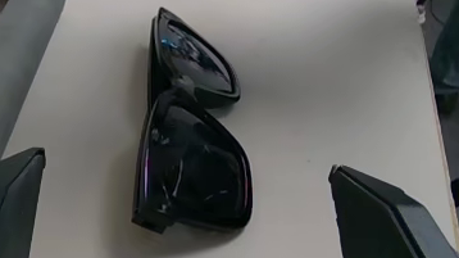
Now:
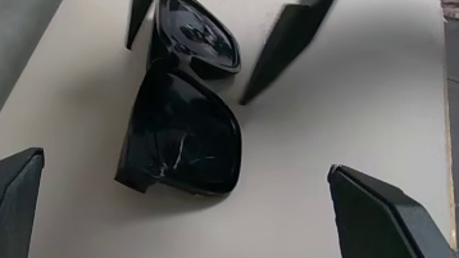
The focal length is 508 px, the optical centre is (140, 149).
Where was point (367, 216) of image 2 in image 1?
on the gripper
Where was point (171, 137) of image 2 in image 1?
[182, 173]
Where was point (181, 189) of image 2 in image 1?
[197, 227]
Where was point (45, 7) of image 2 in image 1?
[40, 39]
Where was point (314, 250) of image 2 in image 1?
out of view
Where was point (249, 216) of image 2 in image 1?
[264, 249]
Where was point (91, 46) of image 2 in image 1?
[88, 78]
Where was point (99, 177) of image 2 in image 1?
[111, 217]
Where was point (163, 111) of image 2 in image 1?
[173, 146]
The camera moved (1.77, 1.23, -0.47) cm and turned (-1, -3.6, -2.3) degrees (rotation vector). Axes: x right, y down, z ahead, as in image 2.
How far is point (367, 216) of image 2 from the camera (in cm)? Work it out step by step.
Match in image 1: it moves with the camera, so can't triangulate
Depth by eye ≈ 10.6 cm
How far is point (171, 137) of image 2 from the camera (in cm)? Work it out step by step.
Match in image 1: (182, 173)
Lens distortion: small
Corrected for the turn = (182, 173) rotated by (1, 3.6, 2.3) degrees = (213, 167)
Parallax in x = 213 - 171 = 42 px
Pixels from centre = 213 - 140 = 73 px
Depth = (focal length × move right - pixels from centre × move ahead) / parallax = (508 × 1.77 - 73 × (-0.47)) / 42 = (899.16 - (-34.31)) / 42 = 933.47 / 42 = 22.2 cm
